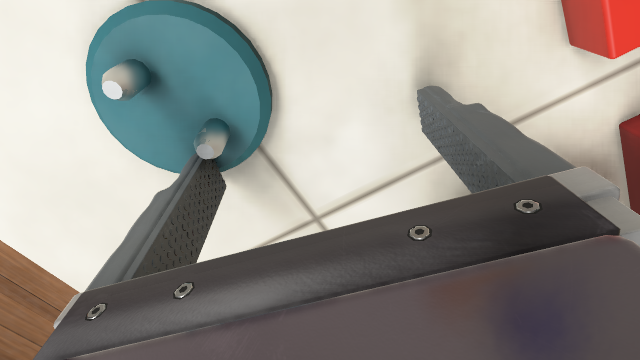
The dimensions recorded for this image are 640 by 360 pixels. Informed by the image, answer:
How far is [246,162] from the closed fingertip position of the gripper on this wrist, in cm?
4.7

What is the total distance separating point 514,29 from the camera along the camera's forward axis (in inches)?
6.60

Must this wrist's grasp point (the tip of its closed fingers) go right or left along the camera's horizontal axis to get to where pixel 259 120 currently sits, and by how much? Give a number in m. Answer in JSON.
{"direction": "left", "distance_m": 0.029}

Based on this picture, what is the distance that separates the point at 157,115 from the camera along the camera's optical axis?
0.174m

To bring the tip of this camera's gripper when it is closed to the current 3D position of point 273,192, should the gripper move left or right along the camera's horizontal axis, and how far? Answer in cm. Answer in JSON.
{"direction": "left", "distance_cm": 2.7}

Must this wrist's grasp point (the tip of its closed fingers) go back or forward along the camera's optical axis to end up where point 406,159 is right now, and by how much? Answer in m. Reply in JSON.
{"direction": "forward", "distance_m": 0.021}

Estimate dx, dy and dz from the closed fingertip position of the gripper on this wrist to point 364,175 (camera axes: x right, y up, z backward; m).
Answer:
(0.029, -0.018, -0.027)

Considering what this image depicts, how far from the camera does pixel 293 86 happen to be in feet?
0.592

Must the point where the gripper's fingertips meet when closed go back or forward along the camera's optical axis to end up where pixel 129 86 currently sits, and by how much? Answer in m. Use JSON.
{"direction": "back", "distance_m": 0.038}

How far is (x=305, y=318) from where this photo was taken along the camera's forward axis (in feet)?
0.188

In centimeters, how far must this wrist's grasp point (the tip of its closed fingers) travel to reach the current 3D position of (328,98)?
2.4

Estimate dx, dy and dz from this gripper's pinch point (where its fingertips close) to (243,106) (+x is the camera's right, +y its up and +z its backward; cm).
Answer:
(-3.6, 1.6, 1.2)

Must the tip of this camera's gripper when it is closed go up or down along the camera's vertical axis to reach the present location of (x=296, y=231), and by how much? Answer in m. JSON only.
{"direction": "down", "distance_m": 0.056}

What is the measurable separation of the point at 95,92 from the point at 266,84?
3.22 inches

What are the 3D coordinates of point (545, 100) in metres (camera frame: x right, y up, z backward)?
(0.122, 0.043, -0.188)

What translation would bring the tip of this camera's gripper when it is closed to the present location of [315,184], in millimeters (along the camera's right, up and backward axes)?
(-1, -23, -30)

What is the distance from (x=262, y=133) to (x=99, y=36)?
0.084 metres

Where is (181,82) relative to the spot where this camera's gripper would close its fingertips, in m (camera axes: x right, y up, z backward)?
(-0.064, 0.026, 0.019)

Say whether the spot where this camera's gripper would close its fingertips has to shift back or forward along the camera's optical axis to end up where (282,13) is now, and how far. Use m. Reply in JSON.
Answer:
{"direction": "back", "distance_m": 0.023}

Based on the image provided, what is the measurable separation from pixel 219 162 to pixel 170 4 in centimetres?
7.8
